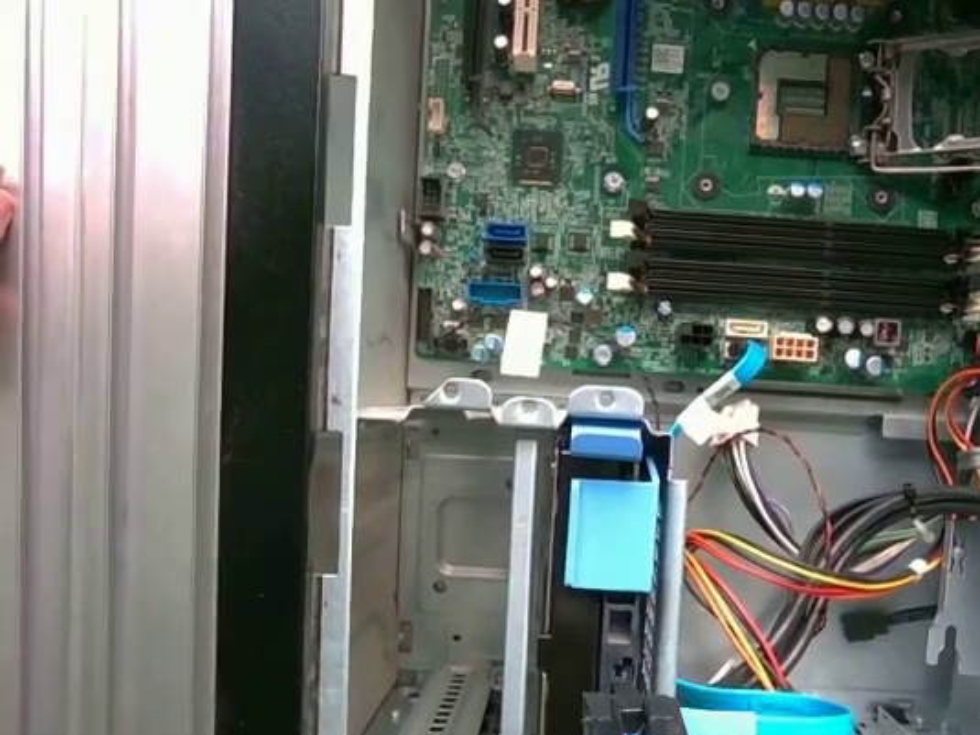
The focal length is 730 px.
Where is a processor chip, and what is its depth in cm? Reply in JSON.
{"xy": [803, 87], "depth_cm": 30.3}
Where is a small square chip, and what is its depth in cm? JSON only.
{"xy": [535, 147], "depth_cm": 30.4}
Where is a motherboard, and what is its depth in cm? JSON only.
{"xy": [662, 175], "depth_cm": 30.5}
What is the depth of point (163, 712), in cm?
33.7
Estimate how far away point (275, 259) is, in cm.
15.0
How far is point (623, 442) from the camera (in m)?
0.17
